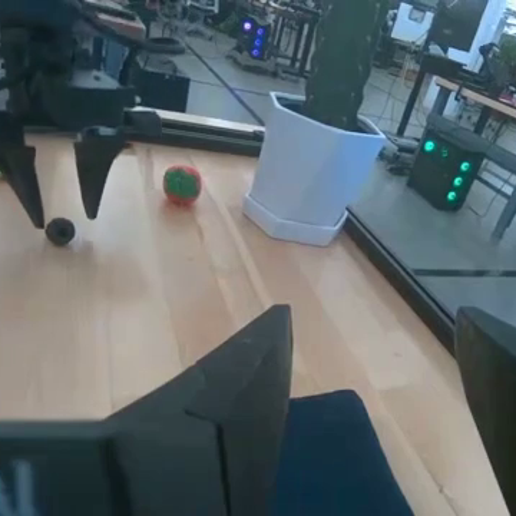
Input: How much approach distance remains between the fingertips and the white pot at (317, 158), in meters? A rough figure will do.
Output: 0.40
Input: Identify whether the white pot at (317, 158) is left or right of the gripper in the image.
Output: left
